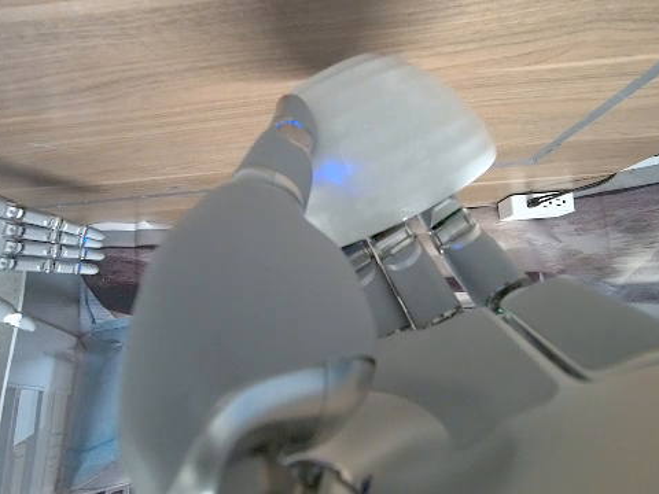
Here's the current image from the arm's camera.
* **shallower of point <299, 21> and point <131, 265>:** point <299, 21>
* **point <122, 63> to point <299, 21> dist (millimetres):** 150
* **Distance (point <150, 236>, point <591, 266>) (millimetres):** 1068
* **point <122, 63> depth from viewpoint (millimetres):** 259
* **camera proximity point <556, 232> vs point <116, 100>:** point <116, 100>
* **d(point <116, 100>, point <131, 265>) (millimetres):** 559
